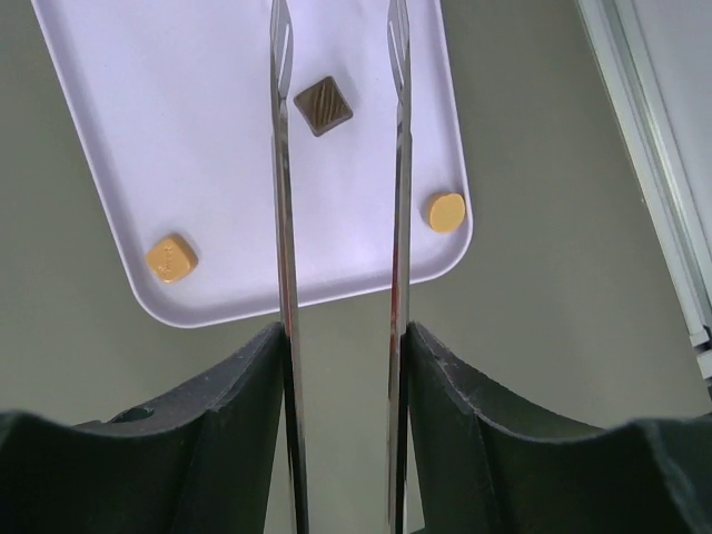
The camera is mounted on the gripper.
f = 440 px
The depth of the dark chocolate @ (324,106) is 25.5 centimetres.
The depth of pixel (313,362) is 30.6 centimetres.
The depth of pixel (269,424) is 11.4 centimetres.
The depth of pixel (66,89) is 25.2 centimetres.
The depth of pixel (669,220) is 28.5 centimetres.
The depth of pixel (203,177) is 27.4 centimetres.
